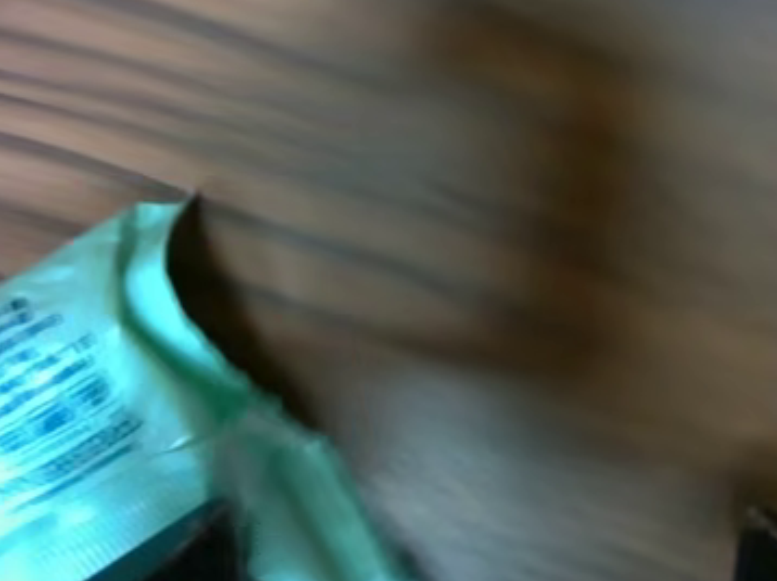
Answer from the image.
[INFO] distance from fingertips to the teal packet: 60 mm.
